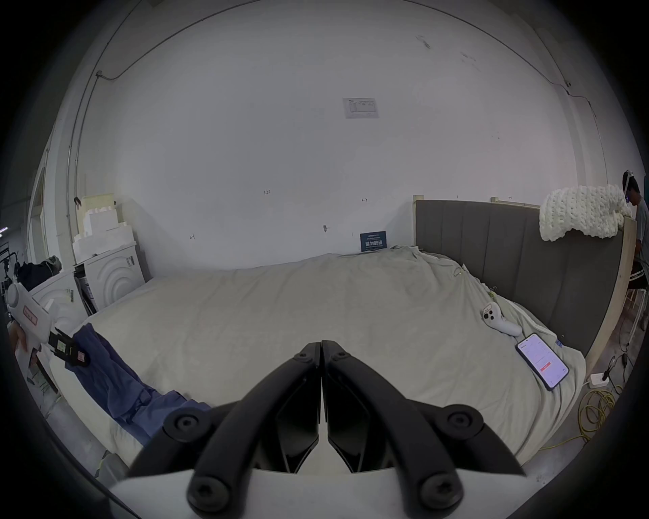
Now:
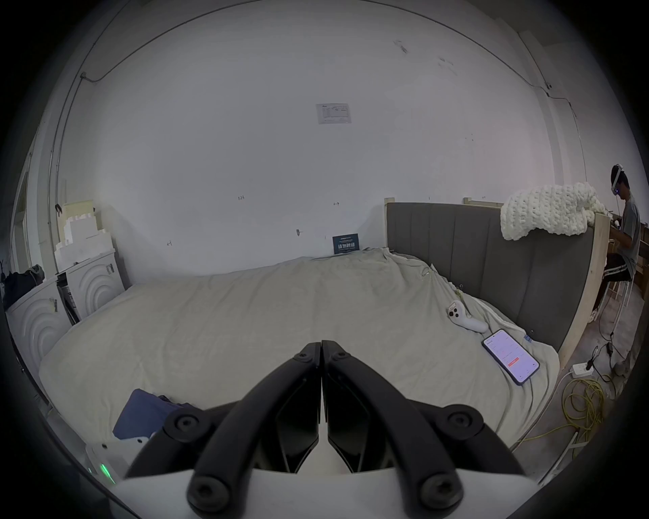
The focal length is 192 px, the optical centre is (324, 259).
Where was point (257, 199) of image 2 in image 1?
[283, 194]
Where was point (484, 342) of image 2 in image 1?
[517, 346]
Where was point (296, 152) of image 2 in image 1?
[323, 147]
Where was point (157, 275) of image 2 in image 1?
[178, 268]
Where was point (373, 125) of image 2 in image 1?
[400, 120]
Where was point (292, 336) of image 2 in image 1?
[323, 335]
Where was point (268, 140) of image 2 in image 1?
[294, 134]
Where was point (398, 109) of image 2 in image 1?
[425, 105]
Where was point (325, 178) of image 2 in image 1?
[353, 174]
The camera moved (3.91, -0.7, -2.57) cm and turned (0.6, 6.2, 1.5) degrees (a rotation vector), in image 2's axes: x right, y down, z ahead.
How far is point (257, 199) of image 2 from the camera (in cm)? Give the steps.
Match in image 1: (283, 194)
Lens distortion: small
With the camera's turn undone = (283, 194) rotated by (-0.6, -6.2, -1.5) degrees = (259, 196)
Parallax in y = 196 - 199 = -3 px, too small to triangulate
Estimated depth ≈ 114.4 cm
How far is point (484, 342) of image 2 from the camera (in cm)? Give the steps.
Match in image 1: (517, 346)
Lens distortion: too large to triangulate
Estimated depth ≈ 33.6 cm
